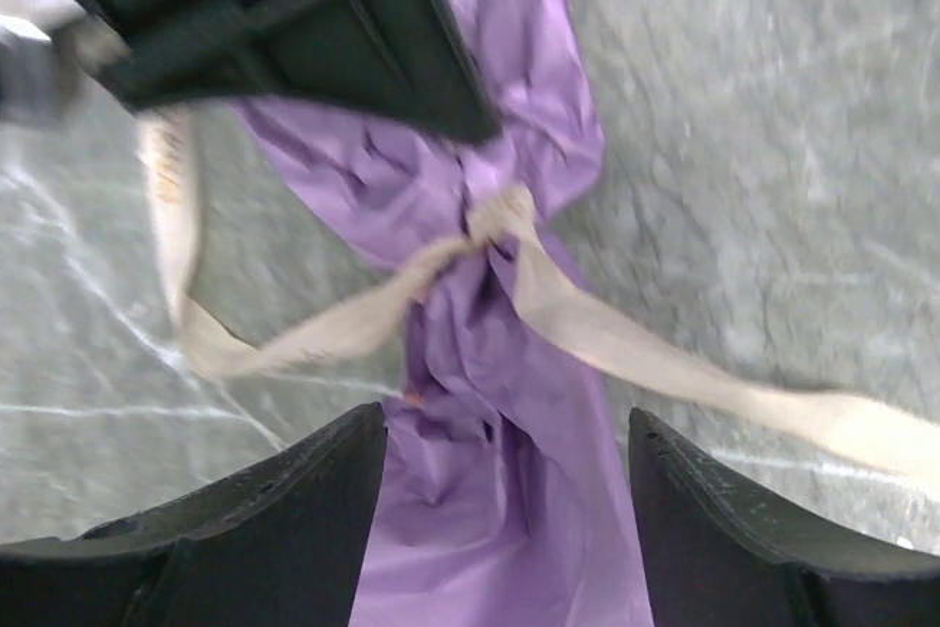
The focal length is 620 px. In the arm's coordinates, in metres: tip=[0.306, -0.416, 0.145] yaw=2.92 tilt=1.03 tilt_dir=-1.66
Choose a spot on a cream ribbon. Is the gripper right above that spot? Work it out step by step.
Cream ribbon: at (851, 424)
Spot straight below the gripper: (556, 424)
Error right in the image ~ 0.109 m
Error up in the image ~ 0.001 m
Image right, in the arm's axes = (cos(yaw), sin(yaw)) = (cos(2.92), sin(2.92)) = (-0.976, 0.220)
Image up, in the arm's axes = (-sin(yaw), cos(yaw)) = (-0.220, -0.976)
Move = error right * image right + error up * image up = 0.109 * (-0.976, 0.220) + 0.001 * (-0.220, -0.976) = (-0.107, 0.023) m
Target = tip + move = (0.306, -0.416) + (-0.107, 0.023) = (0.199, -0.393) m
Distance to move = sqrt((-0.107)**2 + 0.023**2) = 0.109 m
Lined up (within 0.02 m)? 0.109 >= 0.02, so no
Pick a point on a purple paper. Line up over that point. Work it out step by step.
Purple paper: at (499, 604)
Spot straight below the gripper: (556, 424)
Error right in the image ~ -0.024 m
Error up in the image ~ -0.067 m
Image right, in the arm's axes = (cos(yaw), sin(yaw)) = (cos(2.92), sin(2.92)) = (-0.976, 0.220)
Image up, in the arm's axes = (-sin(yaw), cos(yaw)) = (-0.220, -0.976)
Move = error right * image right + error up * image up = -0.024 * (-0.976, 0.220) + (-0.067) * (-0.220, -0.976) = (0.038, 0.060) m
Target = tip + move = (0.306, -0.416) + (0.038, 0.060) = (0.344, -0.356) m
Distance to move = sqrt(0.038**2 + 0.060**2) = 0.071 m
Already lined up (within 0.02 m)? 0.071 >= 0.02, so no
